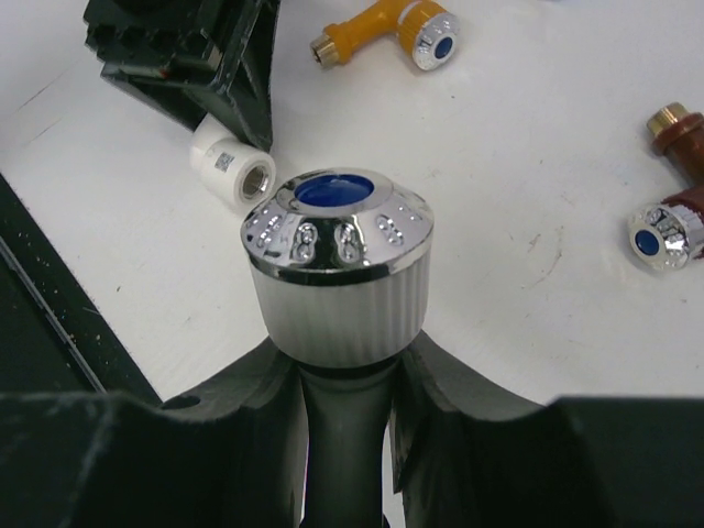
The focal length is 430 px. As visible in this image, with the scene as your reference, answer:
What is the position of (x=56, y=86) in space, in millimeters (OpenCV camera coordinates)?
(-257, -158, 367)

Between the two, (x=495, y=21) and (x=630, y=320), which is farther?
(x=495, y=21)

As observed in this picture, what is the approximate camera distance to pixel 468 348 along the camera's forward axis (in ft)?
0.816

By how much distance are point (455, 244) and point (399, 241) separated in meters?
0.201

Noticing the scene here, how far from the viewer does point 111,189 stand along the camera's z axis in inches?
12.74

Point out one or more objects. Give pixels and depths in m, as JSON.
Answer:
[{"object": "orange faucet", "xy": [385, 24], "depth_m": 0.313}, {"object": "brown faucet", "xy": [688, 143], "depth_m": 0.246}, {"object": "white faucet", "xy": [337, 275], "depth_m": 0.073}]

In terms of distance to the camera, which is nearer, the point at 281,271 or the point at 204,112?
the point at 281,271

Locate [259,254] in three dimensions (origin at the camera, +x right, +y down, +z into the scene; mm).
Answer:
(-17, -3, 78)

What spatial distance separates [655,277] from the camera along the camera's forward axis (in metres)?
0.245

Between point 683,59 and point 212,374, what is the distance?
0.373m

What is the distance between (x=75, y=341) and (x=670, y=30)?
1.511ft

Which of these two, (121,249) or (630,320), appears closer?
(630,320)

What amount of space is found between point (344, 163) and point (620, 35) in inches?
8.45

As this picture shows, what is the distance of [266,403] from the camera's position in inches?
2.79

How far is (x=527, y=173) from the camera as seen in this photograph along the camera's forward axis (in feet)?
0.910

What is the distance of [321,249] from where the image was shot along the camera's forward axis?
7.5 centimetres

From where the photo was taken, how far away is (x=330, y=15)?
0.345 meters

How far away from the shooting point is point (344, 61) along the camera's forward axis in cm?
31.9
